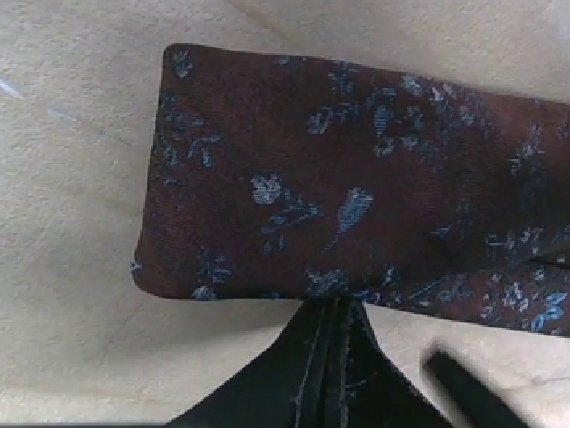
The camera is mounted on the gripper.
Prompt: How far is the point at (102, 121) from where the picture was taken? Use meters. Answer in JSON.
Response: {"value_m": 0.116}

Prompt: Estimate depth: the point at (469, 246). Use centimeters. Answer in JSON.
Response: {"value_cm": 13.5}

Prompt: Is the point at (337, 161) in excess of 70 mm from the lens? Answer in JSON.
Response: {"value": true}

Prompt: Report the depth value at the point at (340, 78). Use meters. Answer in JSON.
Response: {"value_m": 0.115}

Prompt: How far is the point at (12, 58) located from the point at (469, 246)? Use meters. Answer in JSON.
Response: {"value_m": 0.094}

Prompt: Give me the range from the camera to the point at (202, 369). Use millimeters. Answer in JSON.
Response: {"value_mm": 152}

